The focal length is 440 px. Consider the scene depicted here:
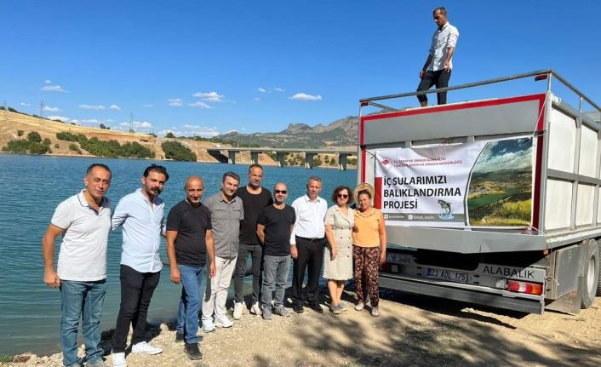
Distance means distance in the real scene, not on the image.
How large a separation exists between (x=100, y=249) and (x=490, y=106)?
15.7 ft

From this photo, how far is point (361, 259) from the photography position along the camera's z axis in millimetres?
6547

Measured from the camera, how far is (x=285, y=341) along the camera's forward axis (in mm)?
5383

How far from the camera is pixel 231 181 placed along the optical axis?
551 cm

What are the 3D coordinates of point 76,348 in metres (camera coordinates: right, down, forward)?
(-2.13, 1.57, 4.14)

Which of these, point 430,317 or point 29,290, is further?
point 29,290

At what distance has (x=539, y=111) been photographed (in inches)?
200

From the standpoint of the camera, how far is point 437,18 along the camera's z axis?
7516 millimetres

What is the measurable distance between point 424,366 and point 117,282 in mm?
7252

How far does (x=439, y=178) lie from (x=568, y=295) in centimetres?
292

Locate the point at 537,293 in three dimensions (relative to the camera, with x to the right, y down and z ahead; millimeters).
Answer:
(3006, 1393, 5527)

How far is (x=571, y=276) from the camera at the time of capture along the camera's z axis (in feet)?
20.4

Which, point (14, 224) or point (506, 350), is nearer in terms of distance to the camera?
point (506, 350)

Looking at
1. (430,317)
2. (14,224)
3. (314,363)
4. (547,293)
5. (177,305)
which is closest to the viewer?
(314,363)

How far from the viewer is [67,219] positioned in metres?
3.89

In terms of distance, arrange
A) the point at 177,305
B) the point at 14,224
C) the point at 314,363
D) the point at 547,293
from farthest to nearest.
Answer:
the point at 14,224 → the point at 177,305 → the point at 547,293 → the point at 314,363

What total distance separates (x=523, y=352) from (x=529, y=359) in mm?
232

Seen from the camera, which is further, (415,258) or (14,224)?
(14,224)

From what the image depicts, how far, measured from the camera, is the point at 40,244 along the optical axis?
13.2 m

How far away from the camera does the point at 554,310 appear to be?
6.96 m

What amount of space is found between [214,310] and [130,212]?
6.93ft

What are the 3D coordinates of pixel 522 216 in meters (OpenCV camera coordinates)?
(2.70, 0.40, 5.31)

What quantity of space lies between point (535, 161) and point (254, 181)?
3579 millimetres
